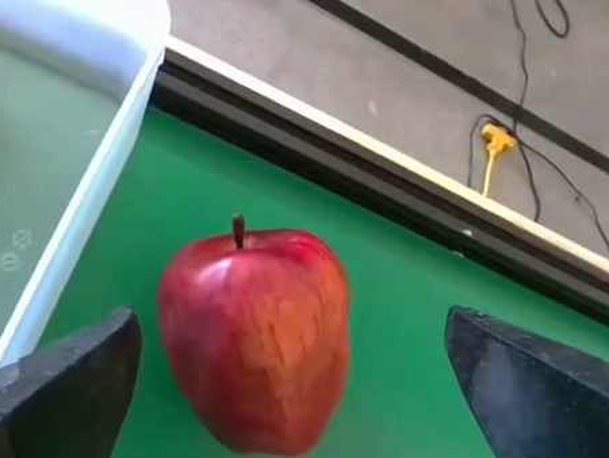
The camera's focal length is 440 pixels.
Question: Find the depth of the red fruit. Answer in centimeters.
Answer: around 12.8 centimetres

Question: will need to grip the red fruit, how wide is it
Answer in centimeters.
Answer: around 6.2 centimetres

